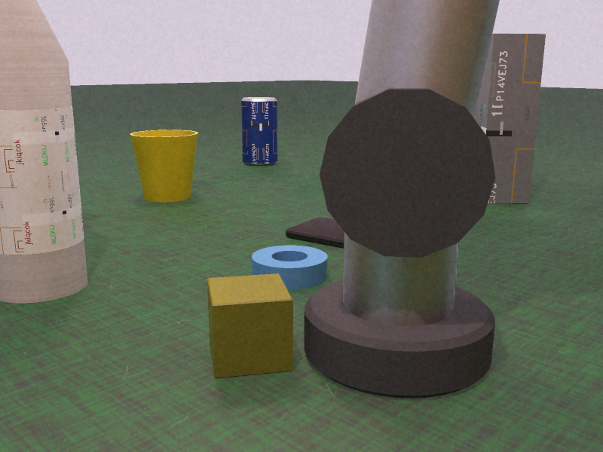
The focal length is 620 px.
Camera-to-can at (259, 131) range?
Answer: 44.3 inches
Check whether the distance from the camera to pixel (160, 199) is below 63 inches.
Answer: yes
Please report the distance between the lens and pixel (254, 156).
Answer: 44.8 inches
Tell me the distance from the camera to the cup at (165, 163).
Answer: 32.5 inches
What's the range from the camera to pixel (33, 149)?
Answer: 18.3 inches
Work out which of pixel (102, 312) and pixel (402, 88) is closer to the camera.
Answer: pixel (402, 88)
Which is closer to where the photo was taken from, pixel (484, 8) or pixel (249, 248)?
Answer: pixel (484, 8)
